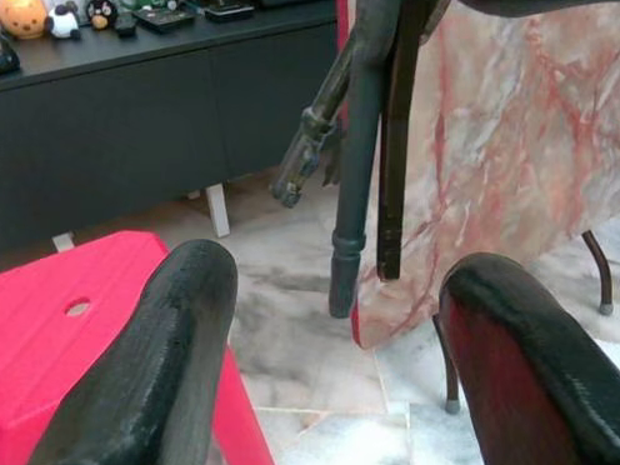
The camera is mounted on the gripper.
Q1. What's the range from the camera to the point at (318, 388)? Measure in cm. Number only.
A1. 105.7

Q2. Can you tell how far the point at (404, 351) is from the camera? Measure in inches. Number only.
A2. 44.4

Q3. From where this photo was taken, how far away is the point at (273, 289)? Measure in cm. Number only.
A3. 132.2

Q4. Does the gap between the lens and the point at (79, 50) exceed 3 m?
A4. no

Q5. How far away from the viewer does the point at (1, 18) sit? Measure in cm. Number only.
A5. 118.4

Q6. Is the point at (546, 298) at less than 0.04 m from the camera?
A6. no

